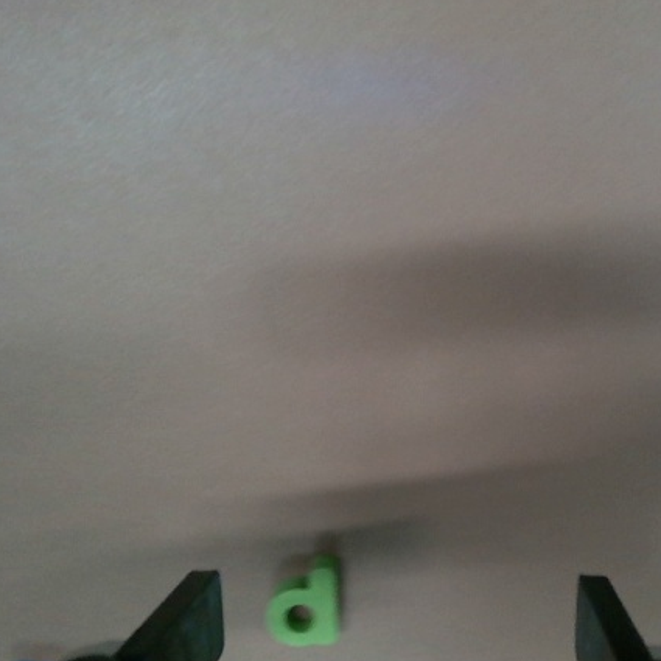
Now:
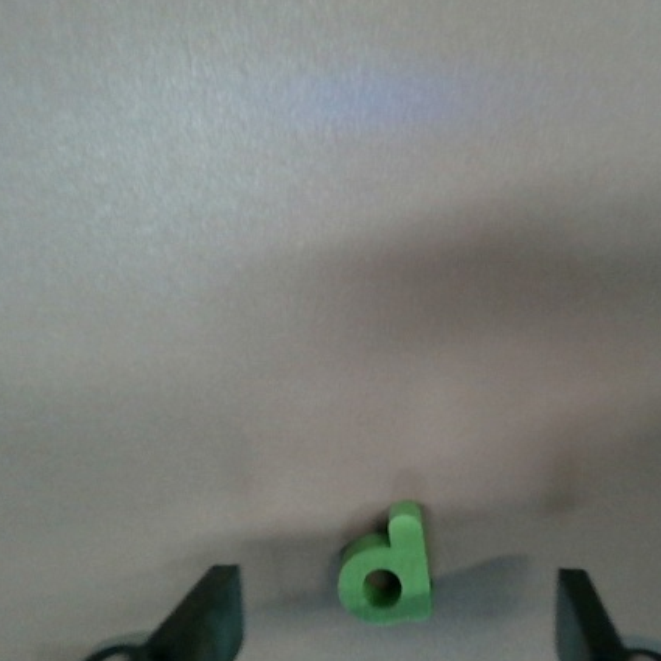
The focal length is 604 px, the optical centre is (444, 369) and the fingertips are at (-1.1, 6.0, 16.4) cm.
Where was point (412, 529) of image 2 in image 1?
[328, 576]
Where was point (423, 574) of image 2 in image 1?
[332, 610]
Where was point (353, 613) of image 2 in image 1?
[274, 633]
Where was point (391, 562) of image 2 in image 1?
[308, 599]
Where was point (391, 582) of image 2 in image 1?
[307, 615]
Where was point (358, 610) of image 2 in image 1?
[278, 632]
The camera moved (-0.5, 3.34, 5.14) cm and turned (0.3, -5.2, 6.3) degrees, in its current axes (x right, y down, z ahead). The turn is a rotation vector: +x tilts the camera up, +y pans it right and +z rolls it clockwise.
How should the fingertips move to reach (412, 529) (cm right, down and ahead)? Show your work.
Same point in image 1: (328, 576)
Lens distortion: small
Corrected for the turn = (328, 576) rotated by (-0.3, 5.2, -6.3) degrees = (407, 586)
Disparity in y = 586 - 529 = 57 px
Pixels from centre = 586 - 369 = 217 px
Depth = (focal length * move down - pixels from centre * move ahead) / disparity = (604 * 3.34 - 217 * 5.14) / 57 = (2017.36 - 1115.38) / 57 = 901.98 / 57 = 15.8 cm
Right of the camera = (x - centre x) * depth / focal length = (412 - 444) * 15.8 / 604 = -0.8 cm
Down from the camera = (y - centre y) * depth / focal length = (529 - 369) * 15.8 / 604 = 4.2 cm
Offset = (right, down, depth) - fingertips = (-0.8, 4.2, 15.8) - (-1.1, 6.0, 16.4) = (0.3, -1.8, -0.6) cm
Between the fingers? no
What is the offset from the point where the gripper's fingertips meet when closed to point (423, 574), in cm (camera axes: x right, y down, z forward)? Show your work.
Same point in image 1: (332, 610)
Lens distortion: small
Corrected for the turn = (332, 610) rotated by (-0.3, 5.2, -6.3) degrees = (415, 619)
Disparity in y = 619 - 574 = 45 px
Pixels from centre = 619 - 369 = 250 px
Depth = (focal length * move down - pixels from centre * move ahead) / disparity = (604 * 3.34 - 250 * 5.14) / 45 = (2017.36 - 1285) / 45 = 732.36 / 45 = 16.3 cm
Right of the camera = (x - centre x) * depth / focal length = (423 - 444) * 16.3 / 604 = -0.6 cm
Down from the camera = (y - centre y) * depth / focal length = (574 - 369) * 16.3 / 604 = 5.5 cm
Offset = (right, down, depth) - fingertips = (-0.6, 5.5, 16.3) - (-1.1, 6.0, 16.4) = (0.5, -0.5, -0.1) cm
Between the fingers? yes
